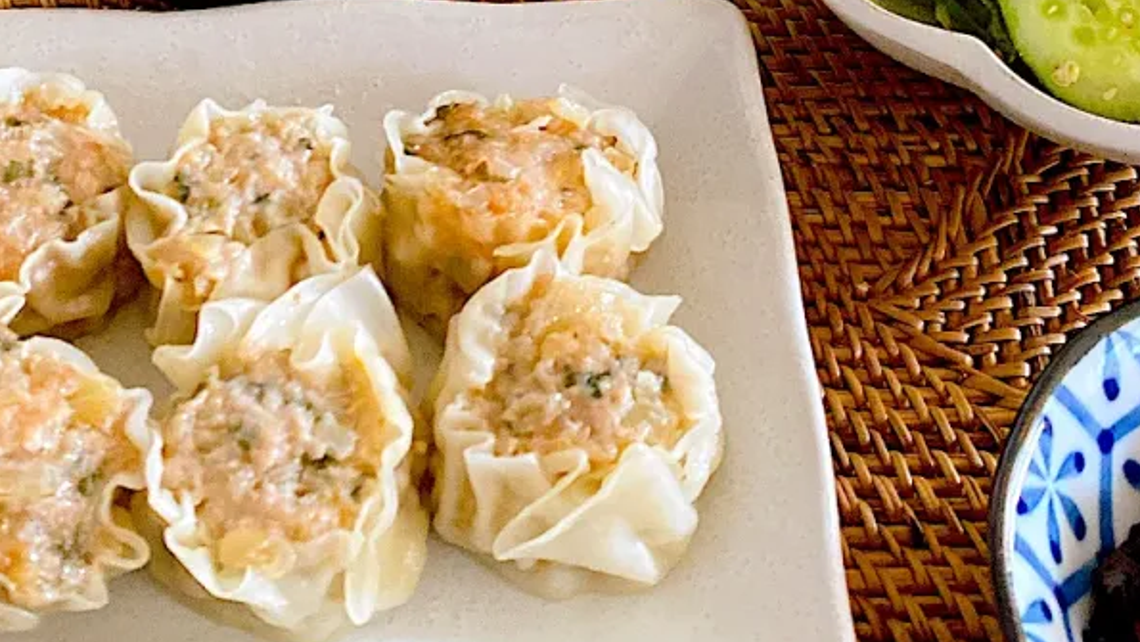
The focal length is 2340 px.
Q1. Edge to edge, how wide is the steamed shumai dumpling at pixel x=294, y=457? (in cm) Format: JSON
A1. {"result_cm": 4.3}

